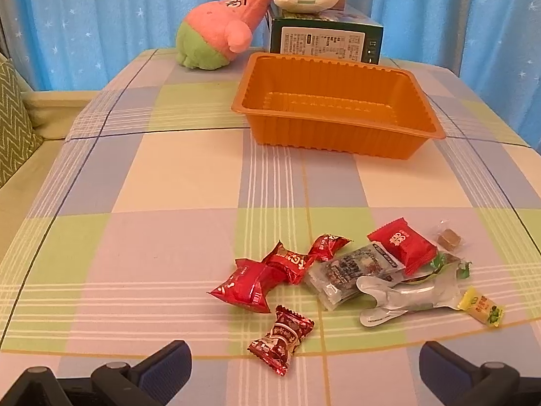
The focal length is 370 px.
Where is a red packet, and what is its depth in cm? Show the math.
Position in the image: (398, 239)
Edge pixels: (384, 225), (425, 264)
Apparent span = sqrt((425 - 384)^2 + (264 - 225)^2) = 57 px
True span ≈ 5.8 cm
Distance from the camera = focal length * true span / apparent span = 370 * 5.8 / 57 = 37.6 cm
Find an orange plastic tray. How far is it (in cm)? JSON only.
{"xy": [300, 102], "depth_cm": 55.4}
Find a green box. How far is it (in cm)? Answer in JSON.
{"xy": [344, 34], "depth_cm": 56.2}
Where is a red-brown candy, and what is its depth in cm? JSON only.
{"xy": [276, 349], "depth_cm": 26.5}
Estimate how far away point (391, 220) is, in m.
0.399
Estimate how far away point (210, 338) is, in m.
0.284
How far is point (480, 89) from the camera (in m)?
0.926
